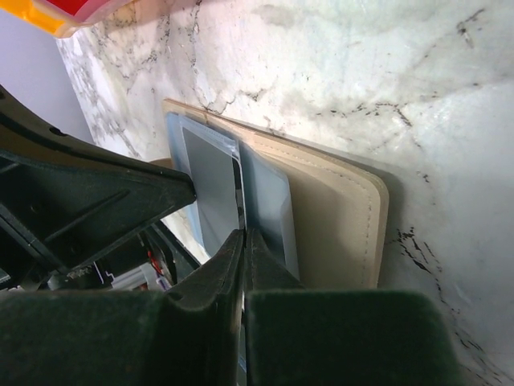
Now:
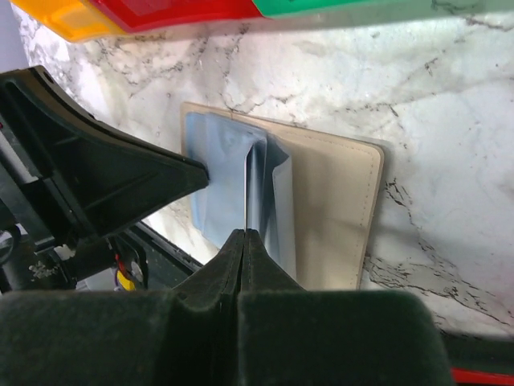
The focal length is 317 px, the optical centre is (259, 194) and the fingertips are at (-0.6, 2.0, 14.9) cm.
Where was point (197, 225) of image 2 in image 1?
[198, 239]
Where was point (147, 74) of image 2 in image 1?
[133, 66]
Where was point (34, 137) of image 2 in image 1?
out of view
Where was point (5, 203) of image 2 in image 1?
out of view
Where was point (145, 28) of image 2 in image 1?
[87, 14]
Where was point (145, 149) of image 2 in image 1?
[112, 166]
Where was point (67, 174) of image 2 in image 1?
[19, 205]
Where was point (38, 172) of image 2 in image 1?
out of view
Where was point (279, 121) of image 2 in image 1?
[254, 127]
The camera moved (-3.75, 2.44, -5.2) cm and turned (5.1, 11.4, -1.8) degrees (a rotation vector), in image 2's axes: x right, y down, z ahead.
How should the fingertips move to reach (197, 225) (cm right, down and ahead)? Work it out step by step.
Match in image 1: (198, 239)
Lens distortion: small
With the camera's turn undone = (198, 239) rotated by (-5.1, -11.4, 1.8) degrees = (125, 269)
Parallax in x = 125 - 197 = -72 px
Pixels from centre = 125 - 259 = -134 px
Depth = (focal length × move right - pixels from centre × move ahead) / parallax = (317 × (-3.75) - (-134) × (-5.2)) / (-72) = (-1188.75 - 696.8) / (-72) = -1885.55 / (-72) = 26.2 cm
Right of the camera = (x - centre x) × depth / focal length = (197 - 259) × 26.2 / 317 = -5.1 cm
Down from the camera = (y - centre y) × depth / focal length = (225 - 194) × 26.2 / 317 = 2.6 cm
Offset = (right, down, depth) - fingertips = (-5.1, 2.6, 26.2) - (-0.6, 2.0, 14.9) = (-4.5, 0.6, 11.3) cm
Would the fingertips close on that exact spot? no
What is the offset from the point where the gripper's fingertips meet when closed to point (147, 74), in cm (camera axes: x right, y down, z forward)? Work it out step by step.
Match in image 1: (133, 66)
Lens distortion: small
With the camera's turn undone = (133, 66) rotated by (-5.1, -11.4, 1.8) degrees = (63, 81)
Parallax in x = 63 - 147 = -84 px
Pixels from centre = 63 - 259 = -196 px
Depth = (focal length × move right - pixels from centre × move ahead) / parallax = (317 × (-3.75) - (-196) × (-5.2)) / (-84) = (-1188.75 - 1019.2) / (-84) = -2207.95 / (-84) = 26.3 cm
Right of the camera ≈ -9.4 cm
Down from the camera ≈ -10.1 cm
Offset = (right, down, depth) - fingertips = (-9.4, -10.1, 26.3) - (-0.6, 2.0, 14.9) = (-8.8, -12.1, 11.4) cm
Would the fingertips close on that exact spot? no
